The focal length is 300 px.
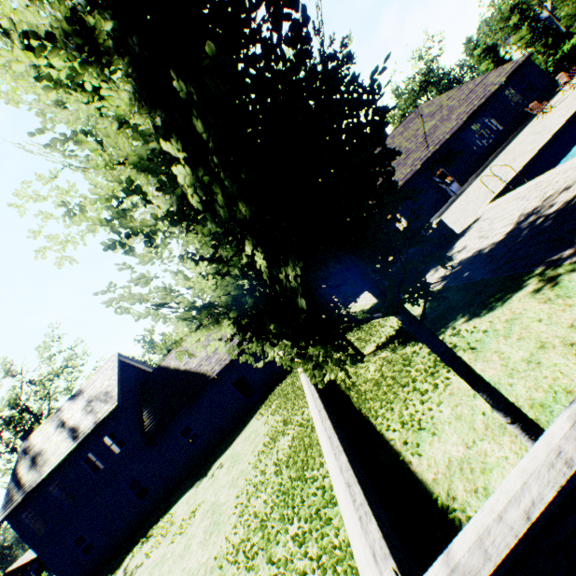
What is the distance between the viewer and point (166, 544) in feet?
36.5

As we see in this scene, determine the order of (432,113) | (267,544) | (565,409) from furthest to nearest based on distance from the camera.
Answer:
(432,113) → (267,544) → (565,409)

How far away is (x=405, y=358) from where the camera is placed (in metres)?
7.38

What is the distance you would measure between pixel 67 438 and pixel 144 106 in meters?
27.6

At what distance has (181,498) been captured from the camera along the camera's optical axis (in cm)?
1604

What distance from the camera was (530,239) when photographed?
7.13m

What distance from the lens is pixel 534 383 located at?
3.88m

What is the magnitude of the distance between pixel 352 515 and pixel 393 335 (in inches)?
262

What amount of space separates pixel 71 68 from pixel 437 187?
2582cm

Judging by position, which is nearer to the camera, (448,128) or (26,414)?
(448,128)

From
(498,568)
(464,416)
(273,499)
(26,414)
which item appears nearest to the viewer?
(498,568)

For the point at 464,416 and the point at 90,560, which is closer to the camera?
the point at 464,416

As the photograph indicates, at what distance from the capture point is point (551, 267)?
559 centimetres

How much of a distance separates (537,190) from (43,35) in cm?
1202

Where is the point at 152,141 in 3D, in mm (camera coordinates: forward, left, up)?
(2600, 1177, 1272)

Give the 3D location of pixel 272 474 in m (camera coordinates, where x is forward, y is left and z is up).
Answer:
(8.55, 0.46, -5.37)

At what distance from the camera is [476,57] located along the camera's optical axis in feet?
148

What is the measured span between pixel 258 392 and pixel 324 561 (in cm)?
2142

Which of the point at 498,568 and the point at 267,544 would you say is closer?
the point at 498,568

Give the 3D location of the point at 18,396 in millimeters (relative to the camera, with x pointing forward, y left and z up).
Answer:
(30463, 27630, -11104)

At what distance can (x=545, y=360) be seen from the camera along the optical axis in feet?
13.2

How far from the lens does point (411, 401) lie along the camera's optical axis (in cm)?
581

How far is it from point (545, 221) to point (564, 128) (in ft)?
33.3
